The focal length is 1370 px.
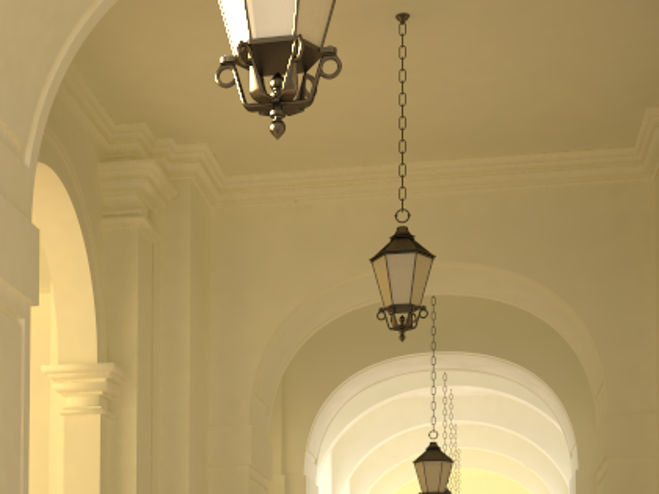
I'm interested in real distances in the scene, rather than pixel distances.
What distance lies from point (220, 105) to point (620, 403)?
4878mm

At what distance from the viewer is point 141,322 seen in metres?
13.2

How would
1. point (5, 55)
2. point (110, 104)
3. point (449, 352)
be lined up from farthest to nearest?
1. point (449, 352)
2. point (110, 104)
3. point (5, 55)

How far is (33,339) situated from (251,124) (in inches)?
291

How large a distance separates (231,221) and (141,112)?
2.18 m

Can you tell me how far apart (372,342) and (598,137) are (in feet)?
18.7

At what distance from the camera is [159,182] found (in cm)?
1357

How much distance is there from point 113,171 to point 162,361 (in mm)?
1882

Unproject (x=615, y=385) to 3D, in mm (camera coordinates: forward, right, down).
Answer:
(14123, 2827, 1379)

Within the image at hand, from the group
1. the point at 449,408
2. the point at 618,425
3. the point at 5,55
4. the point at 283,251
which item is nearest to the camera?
the point at 5,55

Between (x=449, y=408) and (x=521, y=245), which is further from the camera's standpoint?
(x=449, y=408)

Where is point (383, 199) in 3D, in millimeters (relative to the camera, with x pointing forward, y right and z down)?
(14913, 542, -453)

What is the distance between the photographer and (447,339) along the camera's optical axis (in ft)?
62.4

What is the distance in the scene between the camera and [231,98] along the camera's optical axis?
12974 mm

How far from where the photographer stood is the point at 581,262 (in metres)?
14.5

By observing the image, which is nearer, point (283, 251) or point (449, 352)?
point (283, 251)

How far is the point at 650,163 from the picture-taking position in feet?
47.0

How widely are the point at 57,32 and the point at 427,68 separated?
5442mm

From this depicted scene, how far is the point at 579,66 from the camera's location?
1263cm

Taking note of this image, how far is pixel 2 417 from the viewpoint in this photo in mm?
6923

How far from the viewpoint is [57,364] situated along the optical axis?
1300 centimetres

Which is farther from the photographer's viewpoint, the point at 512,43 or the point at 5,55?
the point at 512,43

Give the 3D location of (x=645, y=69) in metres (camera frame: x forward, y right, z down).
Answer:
(12.75, 2.63, -1.41)
